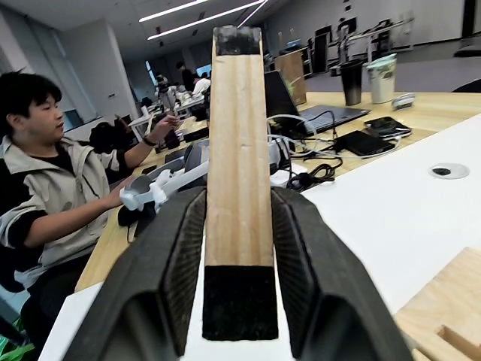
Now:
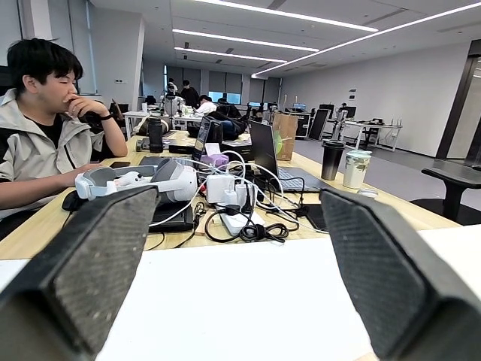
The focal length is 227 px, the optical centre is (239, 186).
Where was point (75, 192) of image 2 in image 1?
[124, 206]
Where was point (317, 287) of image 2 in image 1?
[387, 210]
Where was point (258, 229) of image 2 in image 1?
[303, 178]
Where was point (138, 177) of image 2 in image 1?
[171, 173]
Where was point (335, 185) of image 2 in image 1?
[364, 106]
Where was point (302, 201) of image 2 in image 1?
[336, 135]
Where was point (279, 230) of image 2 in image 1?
[324, 171]
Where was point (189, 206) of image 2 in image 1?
hidden
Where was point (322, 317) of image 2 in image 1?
[405, 235]
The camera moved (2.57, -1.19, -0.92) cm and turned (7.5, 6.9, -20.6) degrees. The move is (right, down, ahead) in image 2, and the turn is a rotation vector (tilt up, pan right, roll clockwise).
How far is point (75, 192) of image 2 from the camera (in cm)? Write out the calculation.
In image 1: (124, 206)
Lens distortion: small
With the camera's turn undone = (124, 206) rotated by (-7.5, -6.9, 20.6) degrees = (81, 188)
Disparity in x = 81 - 75 = 6 px, too small to triangulate
Depth ~ 65.7 cm
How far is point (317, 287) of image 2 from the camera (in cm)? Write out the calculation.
In image 1: (387, 210)
Lens distortion: small
With the camera's turn undone = (387, 210) rotated by (-7.5, -6.9, 20.6) degrees = (334, 282)
Disparity in x = 334 - 317 = 17 px
Pixels from centre = 334 - 239 = 95 px
Depth = (focal length * move right - pixels from centre * move ahead) / disparity = (227 * 2.57 - 95 * (-0.92)) / 17 = (583.39 - (-87.4)) / 17 = 670.79 / 17 = 39.5 cm
